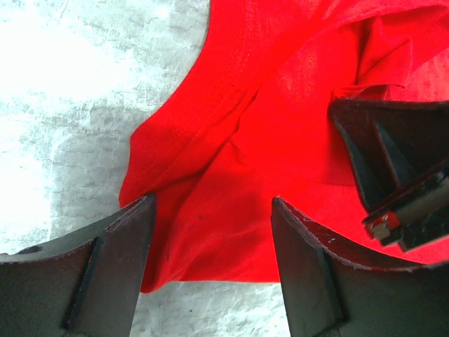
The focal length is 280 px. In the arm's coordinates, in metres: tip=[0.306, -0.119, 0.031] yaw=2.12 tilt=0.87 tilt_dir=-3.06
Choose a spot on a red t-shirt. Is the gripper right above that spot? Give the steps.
Red t-shirt: at (243, 136)
Where the gripper would land: (202, 197)
Offset right in the image ≈ 0.026 m
Offset up in the image ≈ 0.036 m
Image right, in the arm's axes = (cos(yaw), sin(yaw)) = (cos(2.12), sin(2.12)) = (-0.522, 0.853)
Image up, in the arm's axes = (-sin(yaw), cos(yaw)) = (-0.853, -0.522)
Move = offset right · image right + offset up · image up = 0.026 · (-0.522, 0.853) + 0.036 · (-0.853, -0.522) = (-0.044, 0.003) m
Target = tip + move = (0.306, -0.119) + (-0.044, 0.003) = (0.262, -0.116) m
Length of the move = √((-0.044)² + 0.003²) = 0.044 m
Lined up (within 0.02 m)? 0.044 ≥ 0.02, so no
